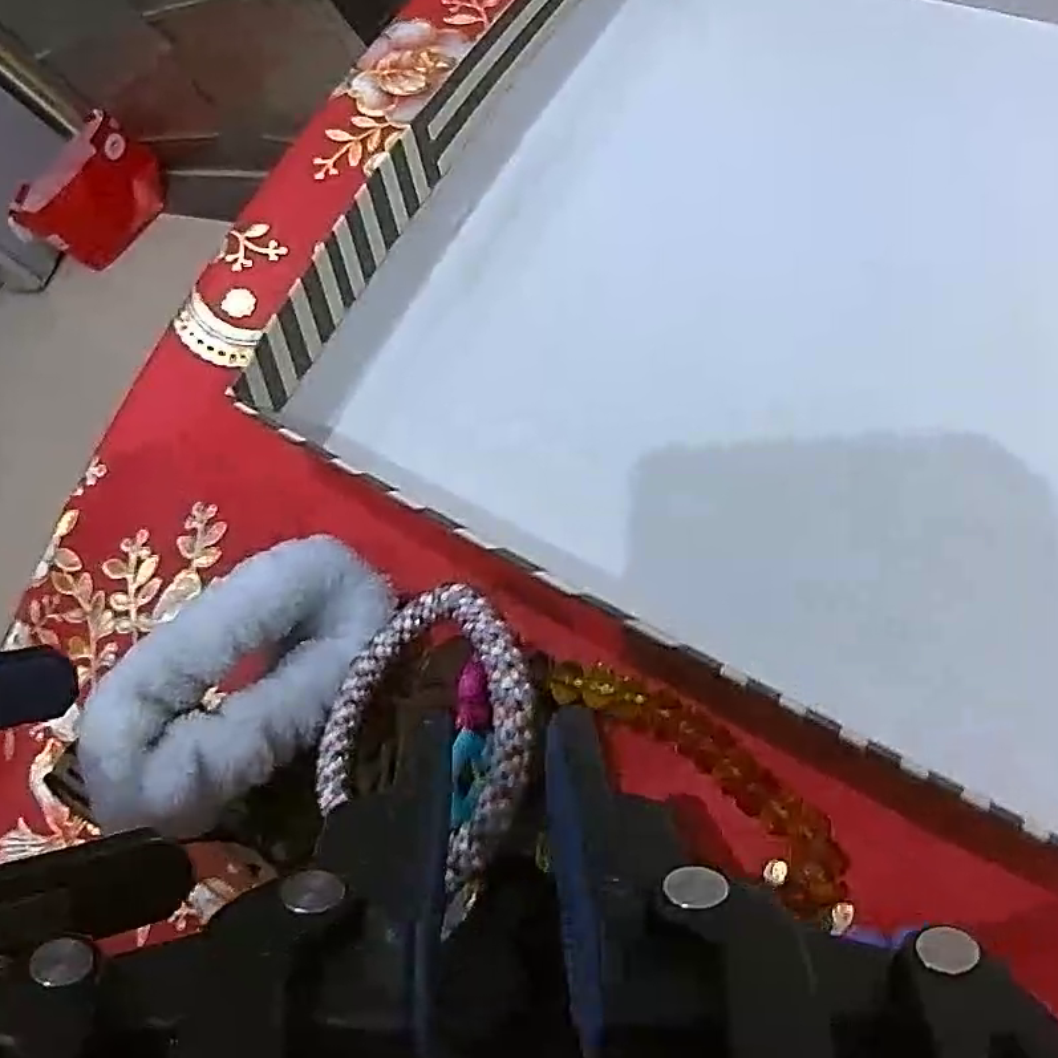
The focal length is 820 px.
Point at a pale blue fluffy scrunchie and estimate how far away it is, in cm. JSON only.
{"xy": [161, 758], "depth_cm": 15.5}
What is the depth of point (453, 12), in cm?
29.9
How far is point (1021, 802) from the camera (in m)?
0.12
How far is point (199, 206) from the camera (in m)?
2.02
